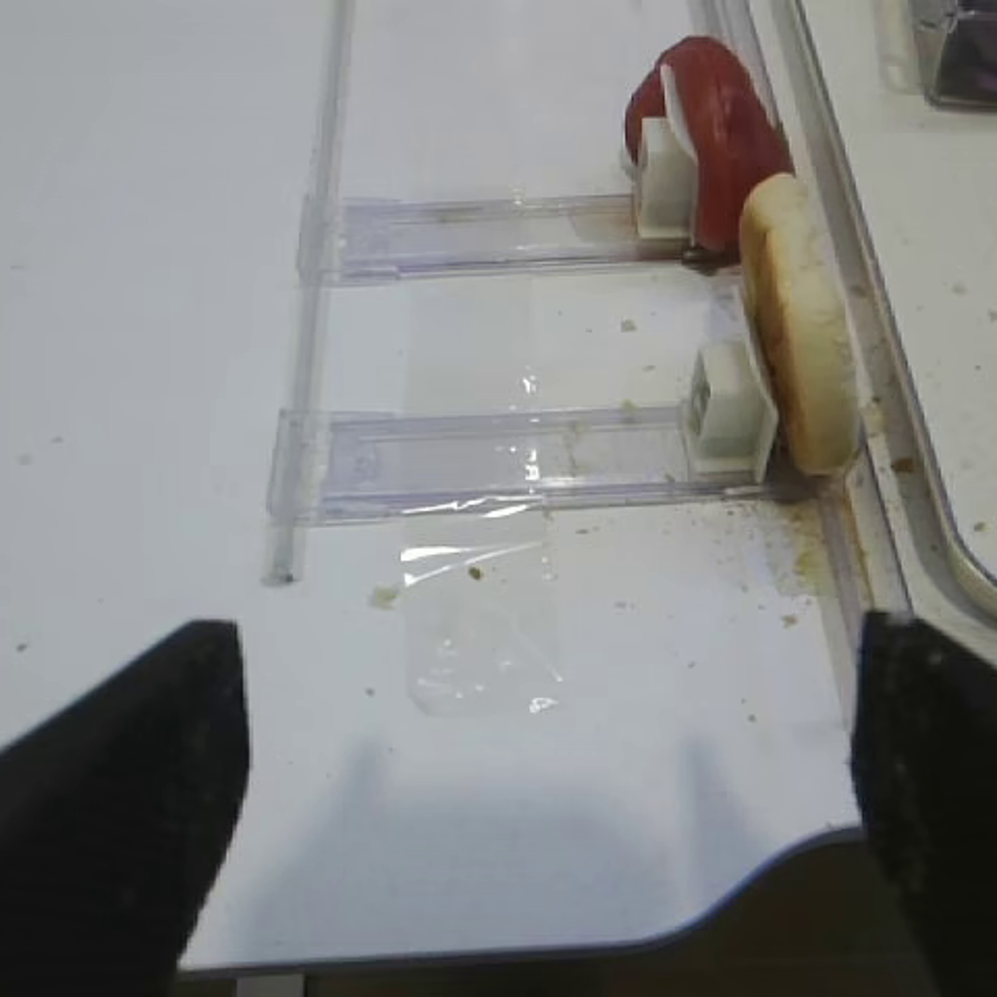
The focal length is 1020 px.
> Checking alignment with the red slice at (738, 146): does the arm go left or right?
right
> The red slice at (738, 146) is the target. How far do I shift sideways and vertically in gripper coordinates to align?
6.5 centimetres to the right, 4.1 centimetres up
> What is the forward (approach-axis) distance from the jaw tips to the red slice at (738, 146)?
24.2 centimetres
